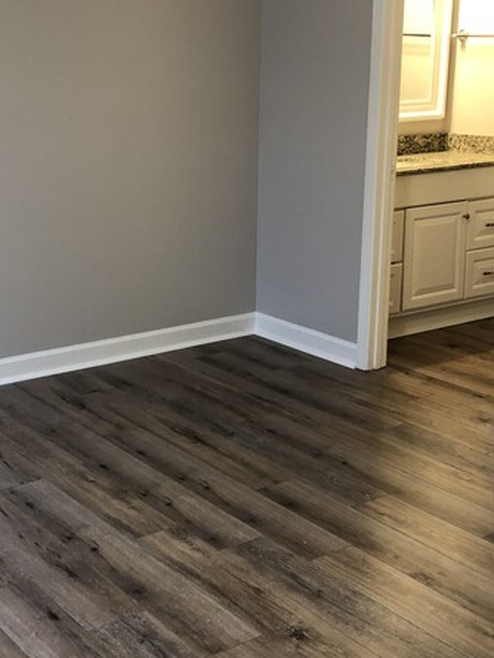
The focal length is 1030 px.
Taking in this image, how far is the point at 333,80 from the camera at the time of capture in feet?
15.3

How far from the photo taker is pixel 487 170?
5314 millimetres

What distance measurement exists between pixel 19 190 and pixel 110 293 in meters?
0.68

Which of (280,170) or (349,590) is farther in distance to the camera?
(280,170)

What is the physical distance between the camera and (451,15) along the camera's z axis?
18.5ft

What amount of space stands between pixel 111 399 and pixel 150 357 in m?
0.62

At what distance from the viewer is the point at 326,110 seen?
15.5 feet

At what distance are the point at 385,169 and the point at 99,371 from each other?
1.57 meters

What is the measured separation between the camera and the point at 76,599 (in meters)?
2.79

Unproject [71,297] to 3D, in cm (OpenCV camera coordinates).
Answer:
(-80, -14, 463)

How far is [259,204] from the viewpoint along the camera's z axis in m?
5.18

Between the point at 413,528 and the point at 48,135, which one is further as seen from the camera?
the point at 48,135

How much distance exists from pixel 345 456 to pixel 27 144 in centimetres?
187

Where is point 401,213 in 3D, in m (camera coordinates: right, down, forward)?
(0.73, -0.55, 4.97)

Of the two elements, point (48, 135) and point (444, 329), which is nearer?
point (48, 135)

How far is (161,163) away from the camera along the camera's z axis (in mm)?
4784

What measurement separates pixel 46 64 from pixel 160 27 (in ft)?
2.01

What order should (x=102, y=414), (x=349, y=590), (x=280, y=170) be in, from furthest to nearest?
(x=280, y=170) > (x=102, y=414) > (x=349, y=590)

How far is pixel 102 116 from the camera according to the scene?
4530mm

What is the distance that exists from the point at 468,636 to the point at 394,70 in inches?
102

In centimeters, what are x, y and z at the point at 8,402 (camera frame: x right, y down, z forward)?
(-100, 31, 427)

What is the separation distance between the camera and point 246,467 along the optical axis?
370cm

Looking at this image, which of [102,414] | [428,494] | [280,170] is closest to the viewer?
[428,494]
